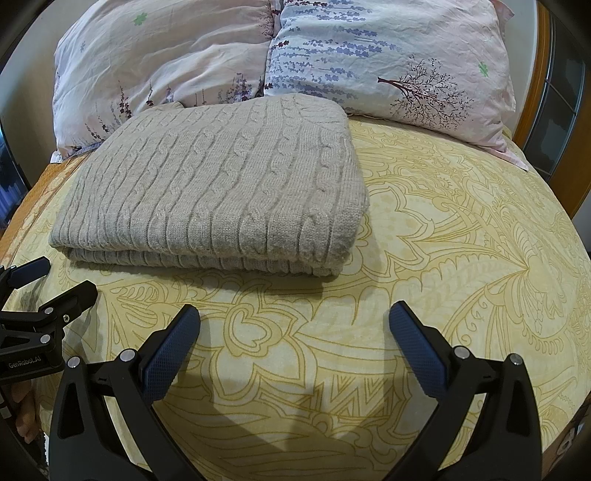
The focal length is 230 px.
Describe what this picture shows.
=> A black gripper is held over a bed with a yellow patterned cover, where a folded beige cable-knit item lies in front of two printed pillows.
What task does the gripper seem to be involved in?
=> Folding or handling knitwear
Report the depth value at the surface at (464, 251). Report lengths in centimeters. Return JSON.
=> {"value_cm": 13.1}
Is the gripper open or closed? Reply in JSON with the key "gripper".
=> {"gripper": "open"}
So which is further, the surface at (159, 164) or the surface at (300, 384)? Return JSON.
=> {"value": "surface at (159, 164)"}
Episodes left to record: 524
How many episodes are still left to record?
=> 524 episodes
